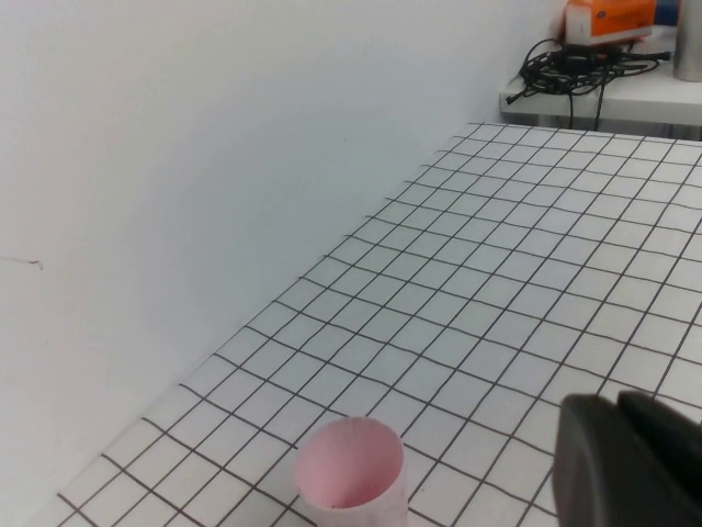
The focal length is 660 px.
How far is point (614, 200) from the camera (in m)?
0.783
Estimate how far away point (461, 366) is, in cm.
61.6
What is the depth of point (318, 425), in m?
0.593
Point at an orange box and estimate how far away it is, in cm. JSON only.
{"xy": [609, 17], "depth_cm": 107.2}
